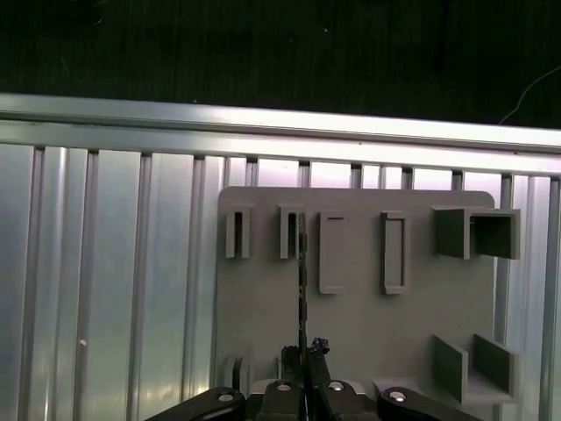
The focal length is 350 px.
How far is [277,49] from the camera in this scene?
1071 millimetres

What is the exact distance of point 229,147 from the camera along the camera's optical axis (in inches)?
10.23

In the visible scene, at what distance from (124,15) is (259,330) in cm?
115.2

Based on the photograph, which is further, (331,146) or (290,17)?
(290,17)

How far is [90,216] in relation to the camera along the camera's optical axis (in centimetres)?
25.7

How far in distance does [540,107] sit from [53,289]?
1406mm

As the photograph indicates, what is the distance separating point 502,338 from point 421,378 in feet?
0.24

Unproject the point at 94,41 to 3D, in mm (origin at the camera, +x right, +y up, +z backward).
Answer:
(-565, 530, -1049)

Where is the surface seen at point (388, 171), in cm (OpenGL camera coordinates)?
(8.3, 3.3, -26.5)

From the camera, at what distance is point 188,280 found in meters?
0.26

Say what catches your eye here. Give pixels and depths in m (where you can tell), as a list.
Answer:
- ram (302,272)
- grey fixture tray (359,324): 0.257 m

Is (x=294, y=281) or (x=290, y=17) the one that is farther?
(x=290, y=17)

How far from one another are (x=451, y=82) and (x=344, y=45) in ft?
1.20

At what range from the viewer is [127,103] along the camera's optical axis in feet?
0.84

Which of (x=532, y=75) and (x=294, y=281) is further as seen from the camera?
(x=532, y=75)

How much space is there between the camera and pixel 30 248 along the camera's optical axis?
254mm

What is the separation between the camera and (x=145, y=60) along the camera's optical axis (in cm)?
105.3

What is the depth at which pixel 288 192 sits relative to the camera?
25.5 cm
